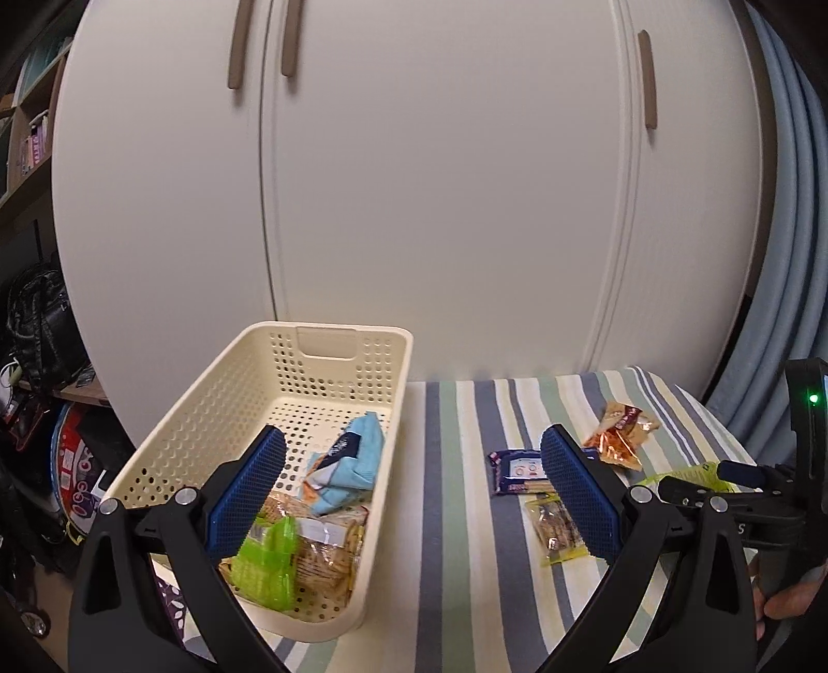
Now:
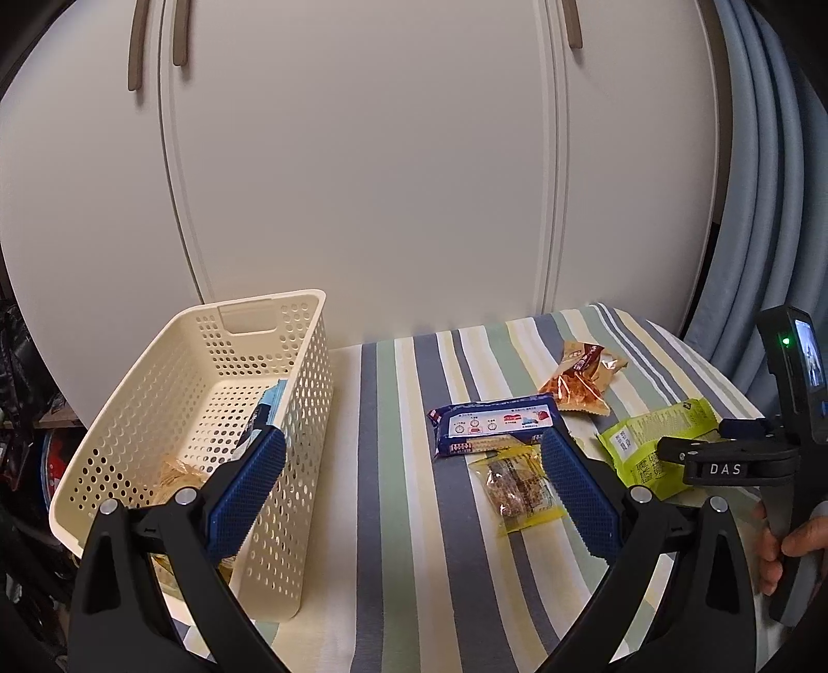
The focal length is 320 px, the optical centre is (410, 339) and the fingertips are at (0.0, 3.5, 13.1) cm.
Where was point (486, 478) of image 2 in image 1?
[539, 515]
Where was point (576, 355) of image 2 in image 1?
[617, 415]
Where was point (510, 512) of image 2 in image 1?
[556, 546]
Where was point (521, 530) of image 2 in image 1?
[562, 562]
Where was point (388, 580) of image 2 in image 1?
[447, 600]
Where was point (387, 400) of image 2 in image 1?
[449, 438]
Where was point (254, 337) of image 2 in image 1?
[328, 362]
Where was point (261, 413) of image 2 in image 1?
[348, 440]
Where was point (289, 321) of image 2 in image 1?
[368, 353]
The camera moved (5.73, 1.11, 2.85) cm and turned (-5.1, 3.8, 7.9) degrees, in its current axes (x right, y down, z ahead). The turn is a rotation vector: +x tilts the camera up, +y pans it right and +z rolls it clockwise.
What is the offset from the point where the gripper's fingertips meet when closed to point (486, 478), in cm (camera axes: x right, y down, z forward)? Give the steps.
In image 1: (539, 515)
Lens distortion: too large to triangulate
Depth by eye: about 24.3 cm
Right of the camera: about 6.3 cm
Down from the camera: about 11.5 cm
From the fingertips = (right, down, depth) - fingertips = (6.3, 11.5, 24.3) - (0.0, 3.5, 13.1) = (6.3, 8.0, 11.2) cm
Between the fingers? no
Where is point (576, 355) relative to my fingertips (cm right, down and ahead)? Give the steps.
In image 1: (617, 415)
Lens distortion: too large to triangulate
Depth by eye: about 31.2 cm
Right of the camera: about 17.9 cm
Down from the camera: about 1.8 cm
From the fingertips = (right, down, depth) - fingertips = (17.9, 1.8, 31.2) - (0.0, 3.5, 13.1) = (17.9, -1.7, 18.1) cm
Between the fingers? no
